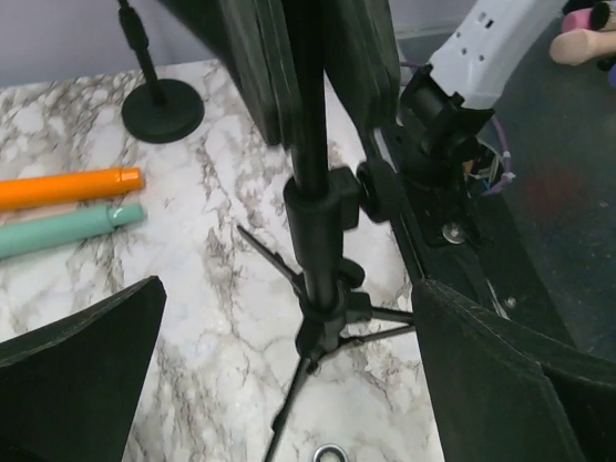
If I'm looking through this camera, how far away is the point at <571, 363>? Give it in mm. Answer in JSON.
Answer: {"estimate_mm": 75}
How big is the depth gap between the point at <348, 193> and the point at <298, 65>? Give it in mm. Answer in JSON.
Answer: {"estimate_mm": 44}
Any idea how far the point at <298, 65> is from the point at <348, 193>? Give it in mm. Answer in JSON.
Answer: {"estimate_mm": 52}
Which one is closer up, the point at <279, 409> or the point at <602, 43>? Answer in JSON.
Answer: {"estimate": "point at <279, 409>"}
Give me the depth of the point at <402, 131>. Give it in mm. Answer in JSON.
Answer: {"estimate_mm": 580}
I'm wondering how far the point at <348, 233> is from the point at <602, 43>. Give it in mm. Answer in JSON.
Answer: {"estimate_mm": 472}
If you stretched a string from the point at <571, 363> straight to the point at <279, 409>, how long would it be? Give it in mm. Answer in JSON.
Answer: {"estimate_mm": 371}
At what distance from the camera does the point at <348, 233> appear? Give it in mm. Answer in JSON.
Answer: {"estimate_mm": 510}
